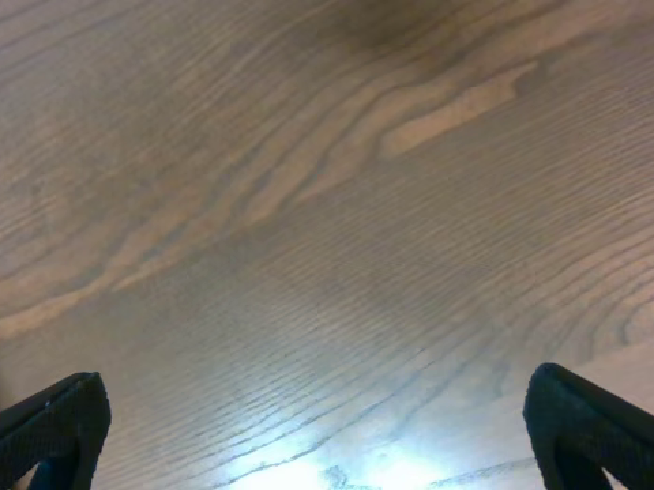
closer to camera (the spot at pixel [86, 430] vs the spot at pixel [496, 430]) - The spot at pixel [86, 430].
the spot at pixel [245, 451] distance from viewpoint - 13 in.
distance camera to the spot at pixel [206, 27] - 13 in.
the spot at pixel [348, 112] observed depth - 12 in.
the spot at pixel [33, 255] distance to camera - 13 in.
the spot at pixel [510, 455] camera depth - 12 in.
